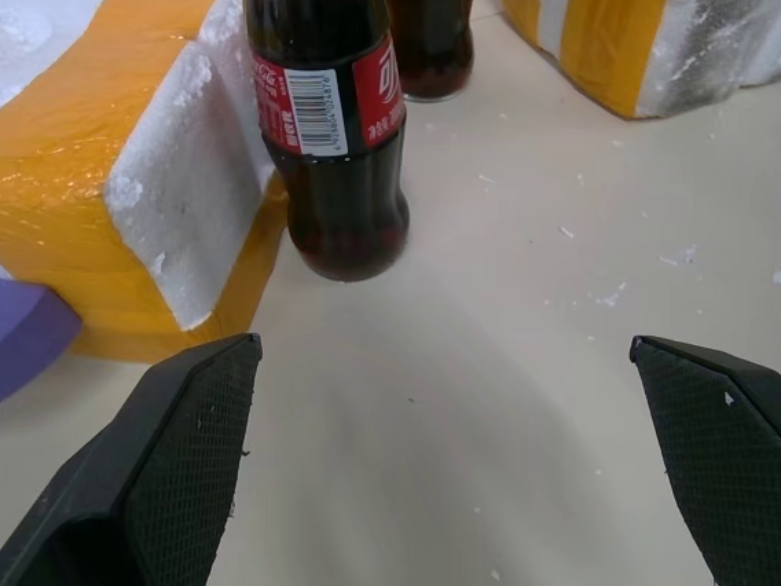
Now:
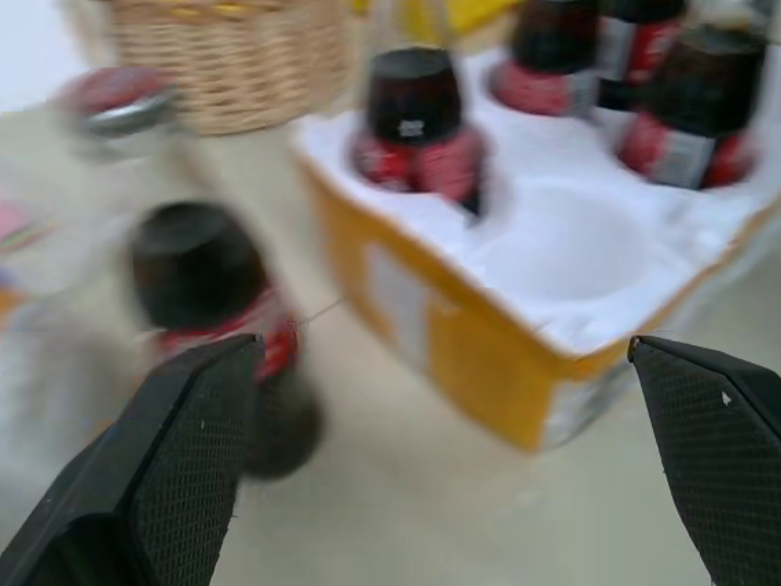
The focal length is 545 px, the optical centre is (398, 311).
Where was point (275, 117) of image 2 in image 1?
out of view
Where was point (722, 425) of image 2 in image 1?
on the gripper
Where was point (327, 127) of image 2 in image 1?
out of view
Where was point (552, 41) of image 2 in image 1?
out of view
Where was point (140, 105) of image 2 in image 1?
out of view
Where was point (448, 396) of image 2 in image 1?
[569, 77]
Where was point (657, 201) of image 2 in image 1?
out of view
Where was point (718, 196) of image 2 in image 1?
out of view
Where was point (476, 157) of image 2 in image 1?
out of view
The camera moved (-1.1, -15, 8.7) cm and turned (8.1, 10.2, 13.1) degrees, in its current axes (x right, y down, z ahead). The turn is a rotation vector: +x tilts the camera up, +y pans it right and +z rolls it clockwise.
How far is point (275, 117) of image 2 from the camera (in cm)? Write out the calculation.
In image 1: out of view, so can't triangulate
Estimated depth ≈ 44.6 cm
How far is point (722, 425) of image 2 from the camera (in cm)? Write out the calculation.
In image 1: it moves with the camera, so can't triangulate
Estimated depth ≈ 7.4 cm
